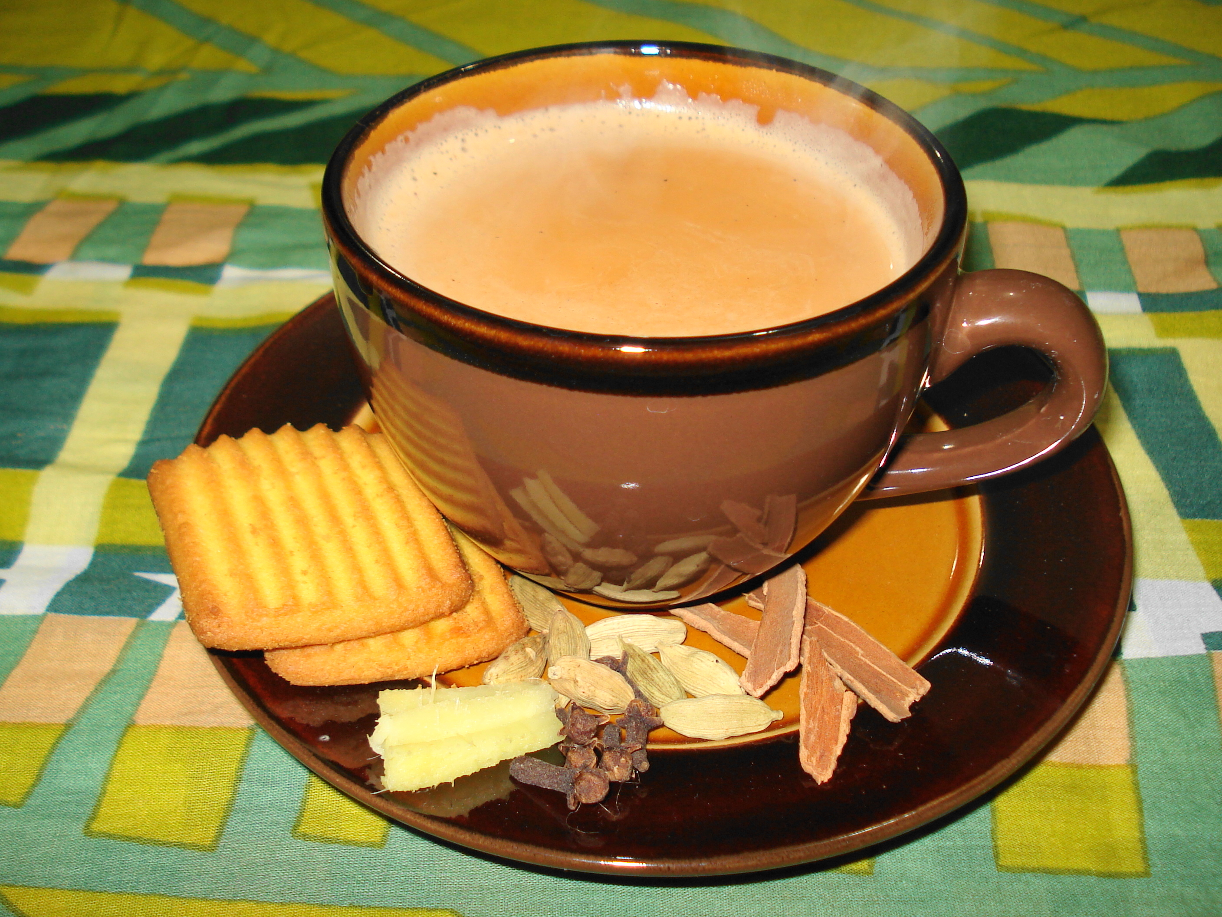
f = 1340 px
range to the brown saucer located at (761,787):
20.4 centimeters
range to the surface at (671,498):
19.6 centimeters
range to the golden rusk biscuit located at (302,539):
23.2 centimeters
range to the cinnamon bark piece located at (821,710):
21.6 centimeters
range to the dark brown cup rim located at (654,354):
17.6 centimeters
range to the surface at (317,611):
22.0 centimeters
